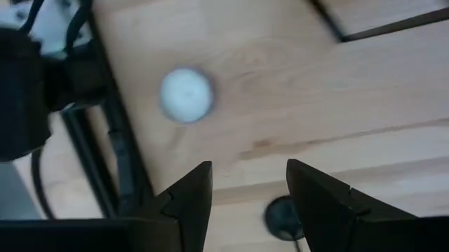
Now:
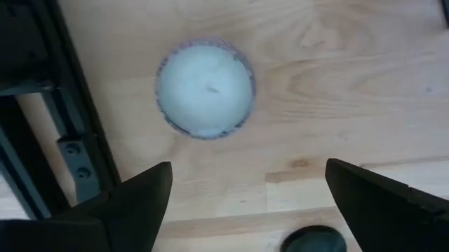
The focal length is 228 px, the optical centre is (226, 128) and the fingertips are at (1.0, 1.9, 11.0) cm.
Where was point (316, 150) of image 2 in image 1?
[270, 132]
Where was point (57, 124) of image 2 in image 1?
[107, 123]
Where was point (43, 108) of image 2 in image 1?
[100, 115]
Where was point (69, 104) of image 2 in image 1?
[113, 112]
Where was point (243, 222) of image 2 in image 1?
[229, 194]
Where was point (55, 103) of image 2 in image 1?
[106, 111]
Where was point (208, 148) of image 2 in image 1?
[198, 134]
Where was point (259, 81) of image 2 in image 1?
[222, 87]
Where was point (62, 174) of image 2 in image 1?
[109, 158]
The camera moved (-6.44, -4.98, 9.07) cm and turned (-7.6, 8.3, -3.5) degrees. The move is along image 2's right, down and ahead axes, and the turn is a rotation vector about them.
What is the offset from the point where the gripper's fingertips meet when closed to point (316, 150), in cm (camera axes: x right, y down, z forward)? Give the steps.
Same point in image 1: (270, 132)
Lens distortion: small
Without the rotation = (270, 132) rotated by (7.6, -8.3, 3.5) degrees = (237, 103)
Disparity in x = 237 - 316 = -79 px
Pixels from centre = 237 - 226 = 11 px
Depth = (focal length · move right - pixels from centre · move ahead) / disparity = (228 · (-6.44) - 11 · 9.07) / (-79) = (-1468.32 - 99.77) / (-79) = -1568.09 / (-79) = 19.8 cm
Right of the camera = (x - centre x) · depth / focal length = (316 - 226) · 19.8 / 228 = 7.8 cm
Down from the camera = (y - centre y) · depth / focal length = (150 - 128) · 19.8 / 228 = 1.9 cm
From the fingertips = (right, down, depth) - fingertips = (7.8, 1.9, 19.8) - (1.0, 1.9, 11.0) = (6.8, 0.0, 8.8) cm
Is that point where the fingertips would close? no
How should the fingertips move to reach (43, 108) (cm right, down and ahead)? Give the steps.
Same point in image 1: (100, 115)
Lens distortion: small
Without the rotation = (100, 115) rotated by (7.6, -8.3, 3.5) degrees = (52, 72)
Disparity in y = 72 - 108 = -36 px
Pixels from centre = 72 - 128 = -56 px
Depth = (focal length · move down - pixels from centre · move ahead) / disparity = (228 · (-4.98) - (-56) · 9.07) / (-36) = (-1135.44 - (-507.92)) / (-36) = -627.52 / (-36) = 17.4 cm
Right of the camera ≈ -14.1 cm
Down from the camera ≈ -1.6 cm
From the fingertips = (right, down, depth) - fingertips = (-14.1, -1.6, 17.4) - (1.0, 1.9, 11.0) = (-15.1, -3.5, 6.4) cm
Is that point where the fingertips would close? no
